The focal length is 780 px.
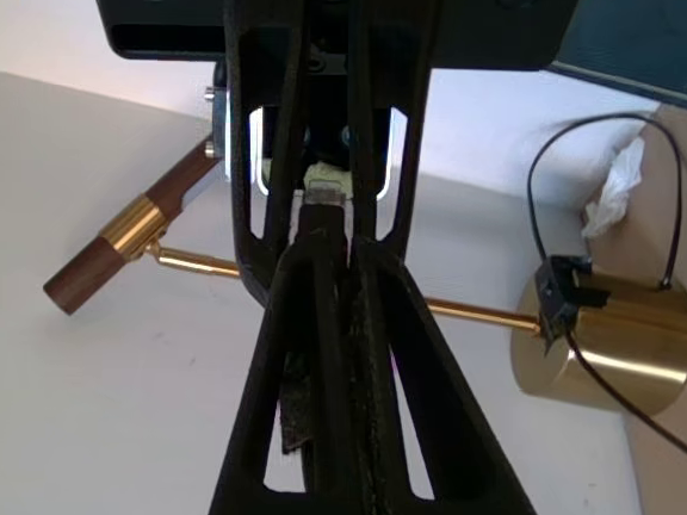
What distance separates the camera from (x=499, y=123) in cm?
80.3

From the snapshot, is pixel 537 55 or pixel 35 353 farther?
pixel 35 353

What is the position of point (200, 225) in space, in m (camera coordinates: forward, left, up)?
(0.724, 0.136, 0.029)

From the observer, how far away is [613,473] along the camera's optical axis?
2.220ft

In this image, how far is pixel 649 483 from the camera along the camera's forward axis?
66.0cm

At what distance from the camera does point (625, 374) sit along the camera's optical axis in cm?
63.5

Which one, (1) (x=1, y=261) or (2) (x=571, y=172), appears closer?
(1) (x=1, y=261)

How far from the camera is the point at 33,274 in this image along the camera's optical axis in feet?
2.130

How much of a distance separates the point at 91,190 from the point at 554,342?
1.429 ft

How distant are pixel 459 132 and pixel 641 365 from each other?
30.3 centimetres

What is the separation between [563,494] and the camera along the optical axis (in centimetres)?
65.0

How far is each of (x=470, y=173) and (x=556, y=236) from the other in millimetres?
115

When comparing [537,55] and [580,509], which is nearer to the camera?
[537,55]

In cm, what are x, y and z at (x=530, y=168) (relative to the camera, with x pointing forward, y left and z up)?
(84.4, -19.2, 9.2)

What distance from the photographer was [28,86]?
794 mm

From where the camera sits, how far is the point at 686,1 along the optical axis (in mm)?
589

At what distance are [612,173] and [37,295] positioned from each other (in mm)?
561

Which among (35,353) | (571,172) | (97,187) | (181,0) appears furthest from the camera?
(571,172)

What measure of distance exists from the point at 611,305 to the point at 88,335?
424 mm

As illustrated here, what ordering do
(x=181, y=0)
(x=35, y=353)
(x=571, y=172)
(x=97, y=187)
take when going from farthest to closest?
(x=571, y=172)
(x=97, y=187)
(x=35, y=353)
(x=181, y=0)

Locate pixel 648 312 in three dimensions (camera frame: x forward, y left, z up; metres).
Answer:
(0.640, -0.239, -0.045)

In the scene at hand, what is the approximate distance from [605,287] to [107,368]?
1.330 feet

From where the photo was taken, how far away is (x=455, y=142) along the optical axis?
2.699 feet
